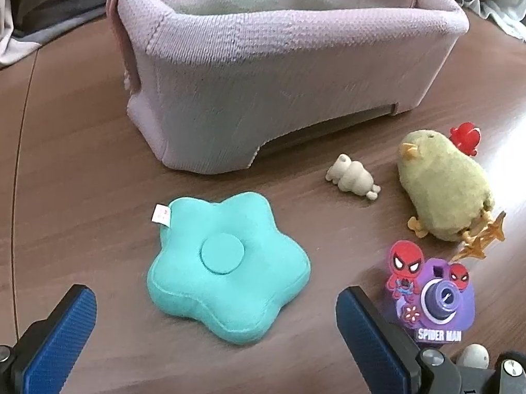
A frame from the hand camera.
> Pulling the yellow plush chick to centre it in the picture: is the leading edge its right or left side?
Left
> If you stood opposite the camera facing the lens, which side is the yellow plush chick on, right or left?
Left
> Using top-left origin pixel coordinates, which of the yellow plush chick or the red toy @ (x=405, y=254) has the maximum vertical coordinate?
The red toy
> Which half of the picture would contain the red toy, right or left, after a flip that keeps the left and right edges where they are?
Right
